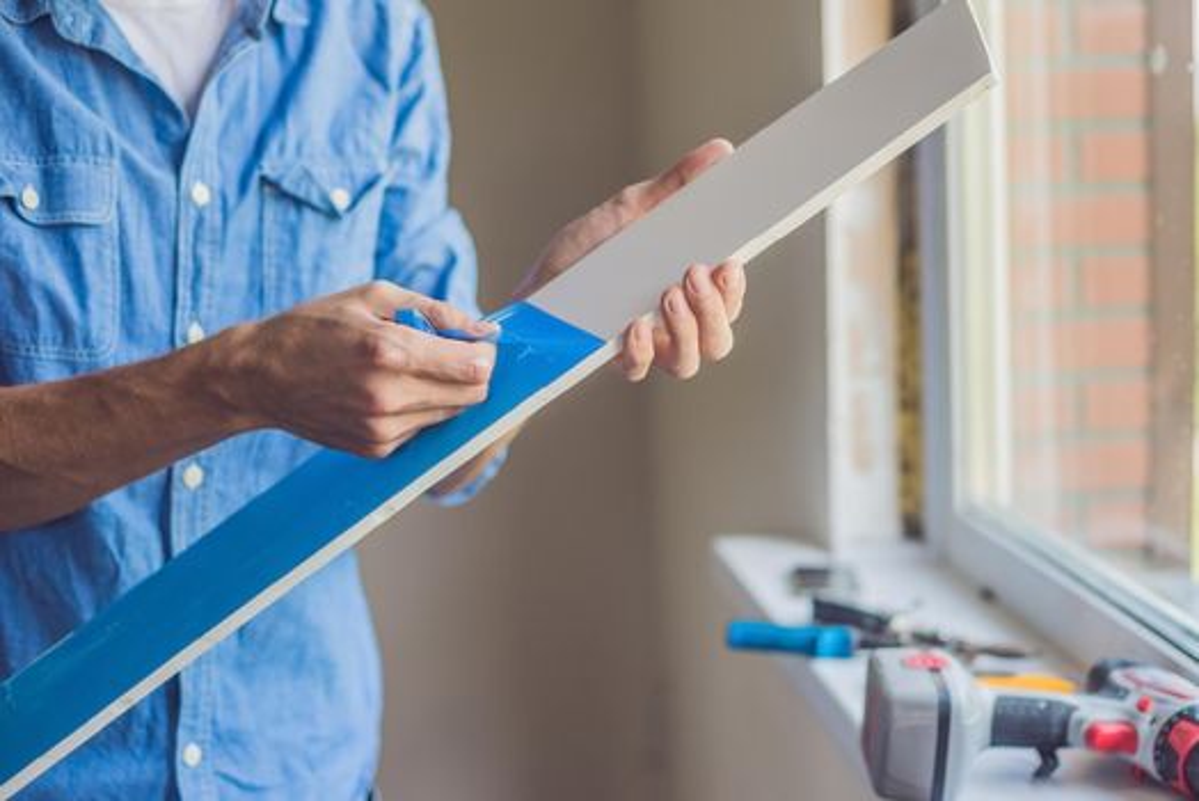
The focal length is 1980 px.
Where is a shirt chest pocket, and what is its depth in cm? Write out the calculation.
Location: (319, 225)
Endpoints: (287, 307), (346, 159)
Size in pixels = √((346 − 287)² + (307 − 159)²) = 159 px
Actual size ≈ 9.9 cm
Depth = focal length × actual size / size in pixels = 1980 × 9.9 / 159 = 123.3 cm
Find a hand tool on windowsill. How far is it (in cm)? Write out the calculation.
Location: (838, 641)
Endpoints: (726, 635), (1026, 653)
Size in pixels = √((1026 − 726)² + (653 − 635)²) = 301 px
Actual size ≈ 18.4 cm
Depth = focal length × actual size / size in pixels = 1980 × 18.4 / 301 = 121.0 cm
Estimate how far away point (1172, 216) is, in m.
1.21
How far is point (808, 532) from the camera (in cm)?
160.2
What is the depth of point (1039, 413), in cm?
149.3
